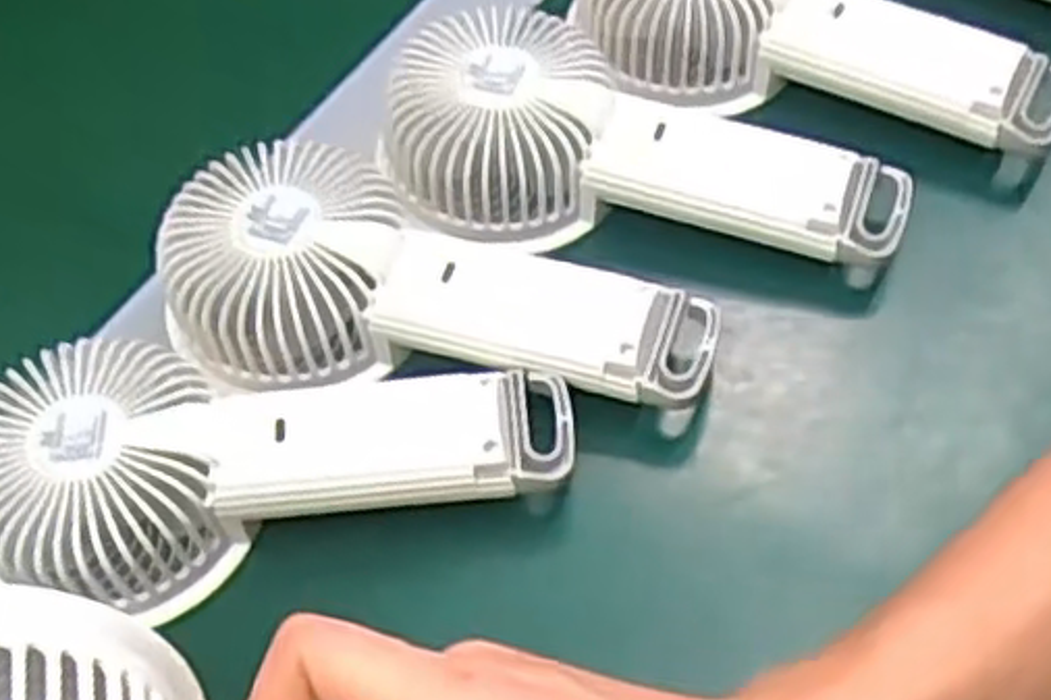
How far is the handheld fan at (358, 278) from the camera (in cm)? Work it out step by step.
Edges: (157, 275), (712, 305)
Physical size ≈ 17.4 cm
Apparent size = √((712 − 157)² + (305 − 275)²) = 556 px
Focal length ≈ 1260 px
Distance from the camera = focal length × physical size ÷ apparent size = 1260 × 17.4 ÷ 556 = 39.4 cm
